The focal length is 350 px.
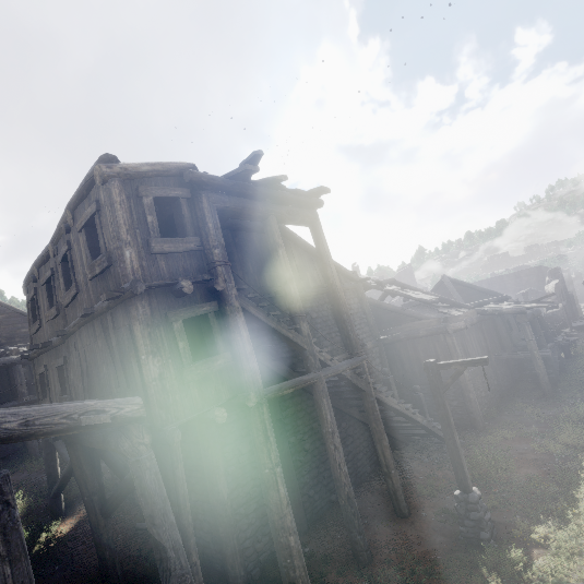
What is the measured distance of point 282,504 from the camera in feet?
24.3

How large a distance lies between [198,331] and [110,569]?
21.1 feet

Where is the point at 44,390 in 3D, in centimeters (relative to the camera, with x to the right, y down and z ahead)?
(-898, 355, 1199)

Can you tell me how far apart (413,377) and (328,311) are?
7.28 m

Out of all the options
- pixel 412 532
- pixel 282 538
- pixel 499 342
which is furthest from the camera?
pixel 499 342

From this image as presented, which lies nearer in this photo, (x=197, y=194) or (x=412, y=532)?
(x=197, y=194)

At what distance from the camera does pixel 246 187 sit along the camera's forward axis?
378 inches

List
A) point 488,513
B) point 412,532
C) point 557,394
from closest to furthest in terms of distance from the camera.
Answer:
point 488,513 < point 412,532 < point 557,394

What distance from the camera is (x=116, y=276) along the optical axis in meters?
7.18

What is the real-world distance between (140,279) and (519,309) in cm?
2029

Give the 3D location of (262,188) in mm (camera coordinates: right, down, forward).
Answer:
(-860, -2914, 10015)

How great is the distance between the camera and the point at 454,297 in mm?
28681

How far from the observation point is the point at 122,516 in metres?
11.8

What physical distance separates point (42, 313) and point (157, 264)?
7.21 metres

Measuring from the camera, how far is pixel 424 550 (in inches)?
356

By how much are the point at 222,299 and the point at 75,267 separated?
160 inches

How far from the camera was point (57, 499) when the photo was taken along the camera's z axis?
38.8ft

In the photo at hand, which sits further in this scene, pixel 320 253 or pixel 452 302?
pixel 452 302

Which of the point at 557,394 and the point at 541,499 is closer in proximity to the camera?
the point at 541,499

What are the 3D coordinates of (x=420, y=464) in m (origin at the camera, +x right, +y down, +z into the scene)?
(5.15, 6.95, 13.96)

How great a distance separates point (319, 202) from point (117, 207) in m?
6.78

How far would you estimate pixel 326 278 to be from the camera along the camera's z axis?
1182 centimetres

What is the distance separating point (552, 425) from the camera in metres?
15.4
